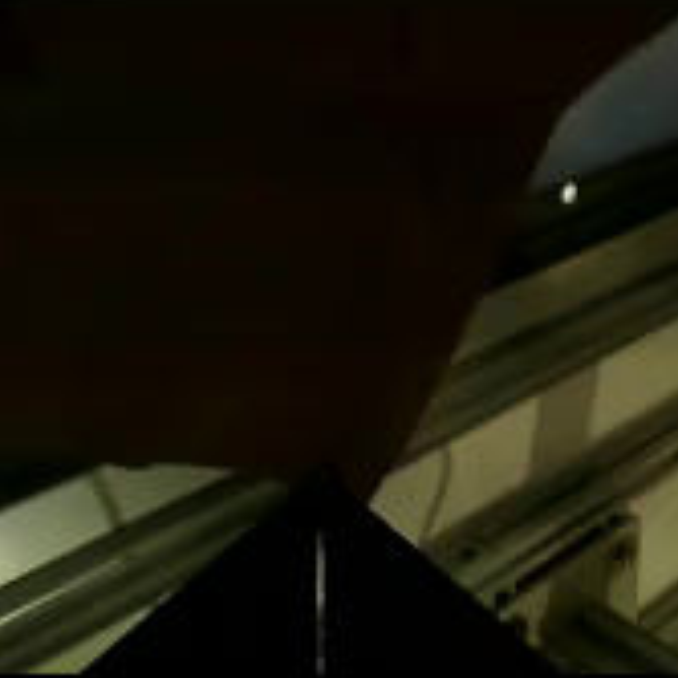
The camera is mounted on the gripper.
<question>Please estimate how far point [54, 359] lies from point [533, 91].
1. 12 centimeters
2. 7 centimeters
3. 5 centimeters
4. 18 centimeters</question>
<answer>4</answer>
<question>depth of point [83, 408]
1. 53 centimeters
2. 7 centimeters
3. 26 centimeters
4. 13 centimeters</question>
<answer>3</answer>
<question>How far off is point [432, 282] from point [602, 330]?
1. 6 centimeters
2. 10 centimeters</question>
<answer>2</answer>
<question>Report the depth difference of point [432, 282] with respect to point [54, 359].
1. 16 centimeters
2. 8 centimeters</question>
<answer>2</answer>
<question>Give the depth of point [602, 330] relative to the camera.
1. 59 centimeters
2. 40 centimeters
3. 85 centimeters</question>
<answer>2</answer>
